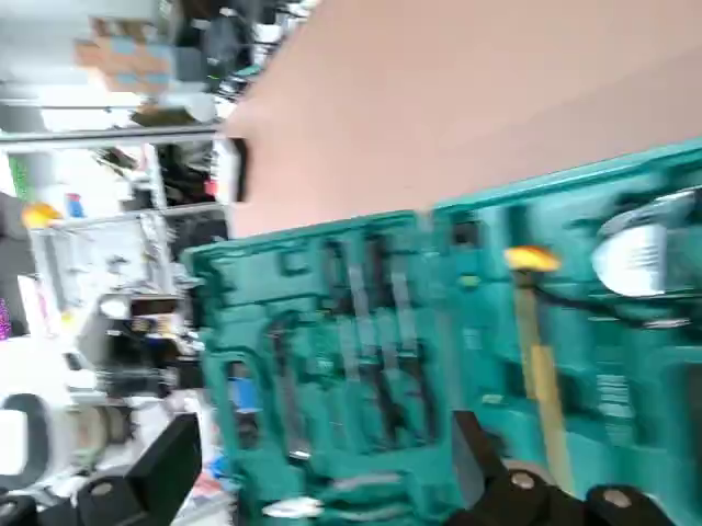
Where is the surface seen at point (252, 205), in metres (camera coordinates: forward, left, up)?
(1.072, 0.251, 0.150)

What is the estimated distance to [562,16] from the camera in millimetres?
307

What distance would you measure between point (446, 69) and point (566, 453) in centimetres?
36.0

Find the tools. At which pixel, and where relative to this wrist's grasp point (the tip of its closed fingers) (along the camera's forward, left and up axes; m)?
(363, 329), offset (0.272, -0.020, -0.010)

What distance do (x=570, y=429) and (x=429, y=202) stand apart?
26.0 cm

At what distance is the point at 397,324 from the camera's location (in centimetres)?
43.0

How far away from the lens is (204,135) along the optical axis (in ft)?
3.981

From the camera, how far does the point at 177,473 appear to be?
0.392 ft

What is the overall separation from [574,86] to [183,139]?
1.122 m

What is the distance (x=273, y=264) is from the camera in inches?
16.47

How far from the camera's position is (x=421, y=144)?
468mm

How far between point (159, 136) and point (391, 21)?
35.61 inches

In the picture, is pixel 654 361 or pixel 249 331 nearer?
pixel 654 361

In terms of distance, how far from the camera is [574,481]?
13.10 inches

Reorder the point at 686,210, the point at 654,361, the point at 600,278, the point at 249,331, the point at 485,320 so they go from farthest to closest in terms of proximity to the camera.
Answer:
the point at 249,331
the point at 485,320
the point at 600,278
the point at 654,361
the point at 686,210

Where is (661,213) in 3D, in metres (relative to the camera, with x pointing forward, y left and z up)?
(0.248, -0.182, 0.031)

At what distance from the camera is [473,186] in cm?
41.2

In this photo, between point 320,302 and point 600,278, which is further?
point 320,302
